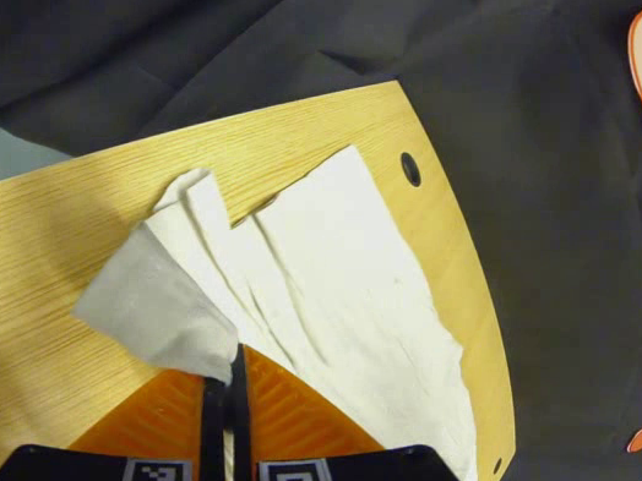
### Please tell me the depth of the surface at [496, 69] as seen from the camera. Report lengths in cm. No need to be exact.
55 cm

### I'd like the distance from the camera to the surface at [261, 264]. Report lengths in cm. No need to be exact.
31 cm

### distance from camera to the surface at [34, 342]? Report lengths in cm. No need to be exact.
17 cm

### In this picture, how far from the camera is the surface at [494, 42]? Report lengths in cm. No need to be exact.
52 cm

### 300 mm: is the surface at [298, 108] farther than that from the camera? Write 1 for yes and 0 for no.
1

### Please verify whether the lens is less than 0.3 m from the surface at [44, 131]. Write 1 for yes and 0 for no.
0

